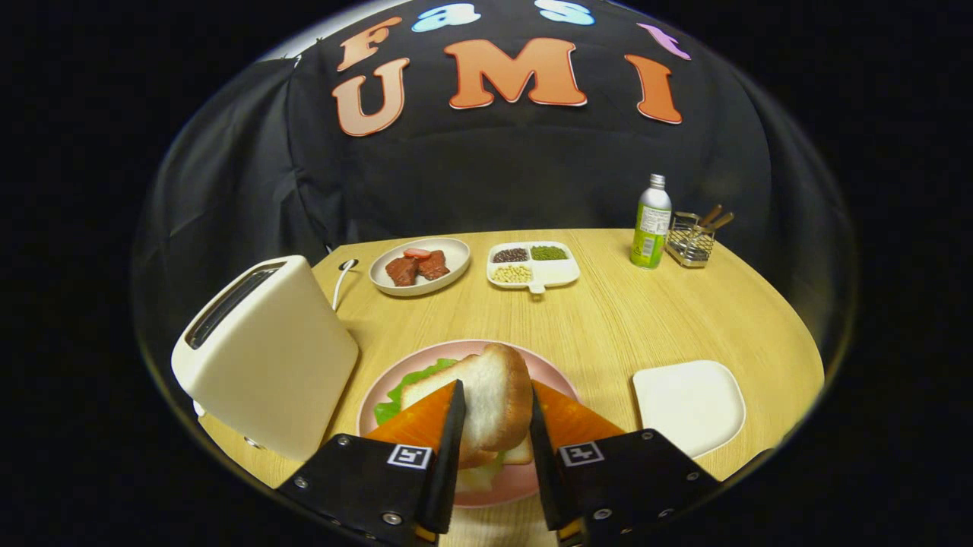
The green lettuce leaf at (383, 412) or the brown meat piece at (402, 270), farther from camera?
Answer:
the brown meat piece
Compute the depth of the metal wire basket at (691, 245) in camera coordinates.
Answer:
~16 in
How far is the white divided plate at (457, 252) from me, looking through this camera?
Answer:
~21 in
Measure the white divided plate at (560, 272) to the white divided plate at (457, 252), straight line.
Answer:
~9 in
